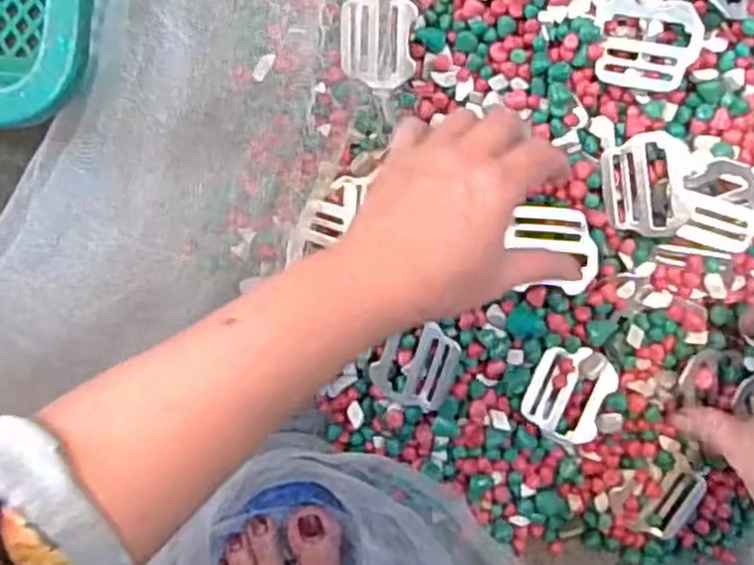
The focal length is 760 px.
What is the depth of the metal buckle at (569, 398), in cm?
44.8
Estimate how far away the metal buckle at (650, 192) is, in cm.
42.5
